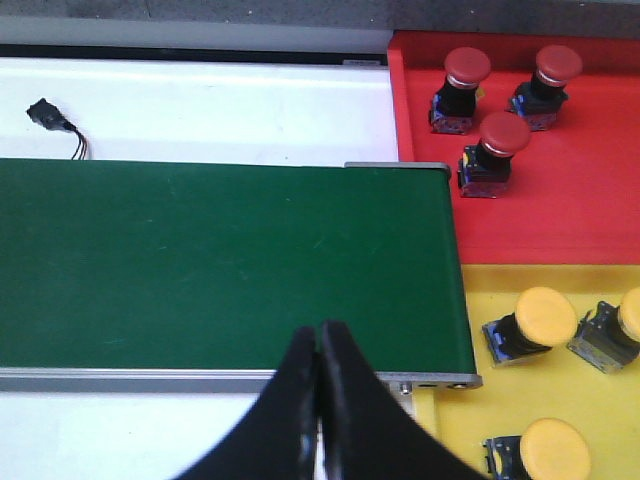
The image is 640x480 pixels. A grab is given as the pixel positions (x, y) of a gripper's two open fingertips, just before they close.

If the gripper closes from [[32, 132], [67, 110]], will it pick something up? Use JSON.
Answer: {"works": true}

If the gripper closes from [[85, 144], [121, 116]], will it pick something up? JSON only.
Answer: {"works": false, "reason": "misses"}

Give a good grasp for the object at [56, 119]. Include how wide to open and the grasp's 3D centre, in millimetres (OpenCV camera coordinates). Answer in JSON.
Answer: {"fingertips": [[34, 136], [70, 107]], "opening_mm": 42, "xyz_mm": [-243, -98, 457]}

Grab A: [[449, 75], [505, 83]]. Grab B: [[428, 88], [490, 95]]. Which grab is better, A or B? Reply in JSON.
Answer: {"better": "B", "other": "finger_hits_object"}

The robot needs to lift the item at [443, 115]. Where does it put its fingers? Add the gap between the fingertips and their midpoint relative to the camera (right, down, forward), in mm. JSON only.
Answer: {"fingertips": [[427, 78], [492, 98]], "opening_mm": 59, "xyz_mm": [125, -123, 435]}

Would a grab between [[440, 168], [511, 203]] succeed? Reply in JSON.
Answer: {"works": false, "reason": "misses"}

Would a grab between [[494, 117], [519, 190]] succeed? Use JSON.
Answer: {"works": true}

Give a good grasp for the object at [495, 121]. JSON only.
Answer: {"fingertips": [[459, 138], [528, 170]]}

